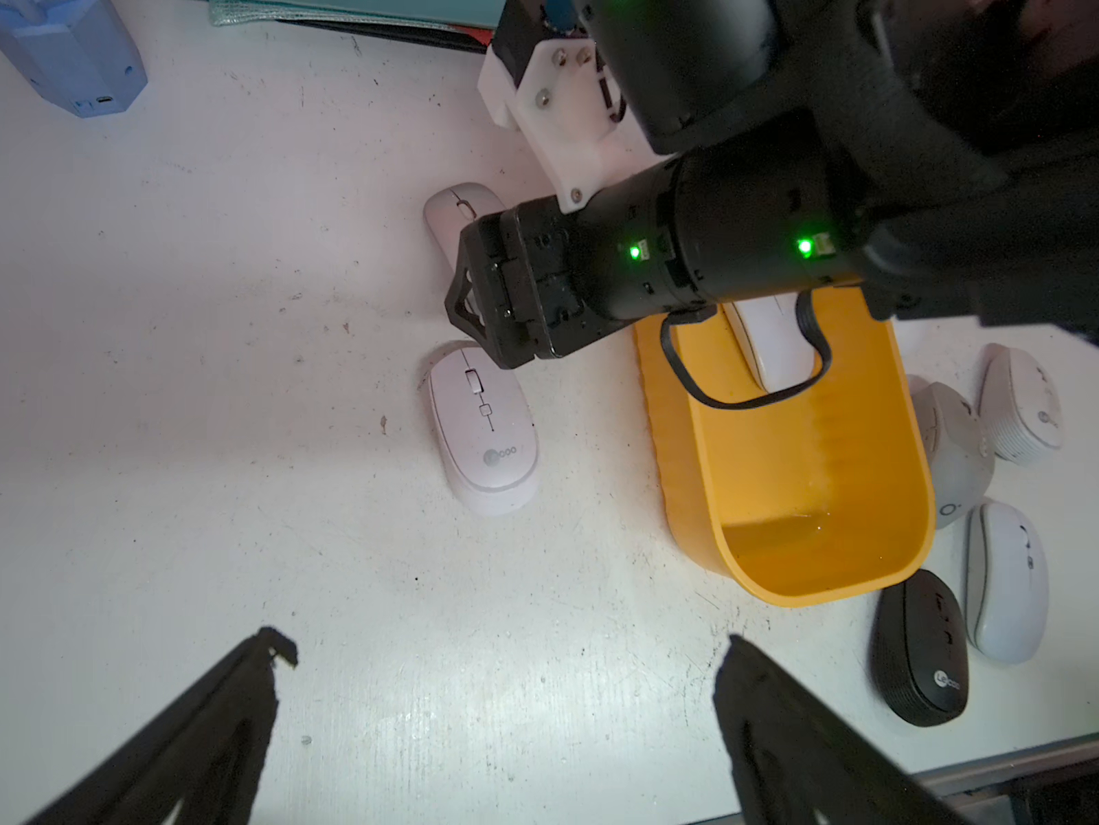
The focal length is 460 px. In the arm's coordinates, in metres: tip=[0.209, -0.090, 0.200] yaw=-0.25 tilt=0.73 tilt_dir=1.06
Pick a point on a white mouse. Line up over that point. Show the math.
White mouse: at (481, 410)
Spot straight below the gripper: (422, 572)
Error right in the picture ≈ 0.030 m
Error up in the picture ≈ 0.088 m
Picture right, in the arm's axes = (cos(yaw), sin(yaw)) = (cos(-0.25), sin(-0.25)) = (0.969, -0.247)
Picture up, in the arm's axes = (-sin(yaw), cos(yaw)) = (0.247, 0.969)
Move = error right × picture right + error up × picture up = 0.030 × (0.969, -0.247) + 0.088 × (0.247, 0.969) = (0.051, 0.078) m
New position = tip + move = (0.209, -0.090) + (0.051, 0.078) = (0.260, -0.012) m
Length of the move = √(0.051² + 0.078²) = 0.093 m
Already lined up (within 0.02 m)? 0.093 ≥ 0.02, so no
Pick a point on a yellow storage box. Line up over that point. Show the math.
Yellow storage box: at (797, 485)
Spot straight below the gripper: (422, 572)
Error right in the picture ≈ 0.272 m
Error up in the picture ≈ 0.050 m
Picture right, in the arm's axes = (cos(yaw), sin(yaw)) = (cos(-0.25), sin(-0.25)) = (0.969, -0.247)
Picture up, in the arm's axes = (-sin(yaw), cos(yaw)) = (0.247, 0.969)
Move = error right × picture right + error up × picture up = 0.272 × (0.969, -0.247) + 0.050 × (0.247, 0.969) = (0.276, -0.019) m
New position = tip + move = (0.209, -0.090) + (0.276, -0.019) = (0.485, -0.109) m
Length of the move = √(0.276² + (-0.019)²) = 0.277 m
Already lined up (within 0.02 m)? 0.277 ≥ 0.02, so no
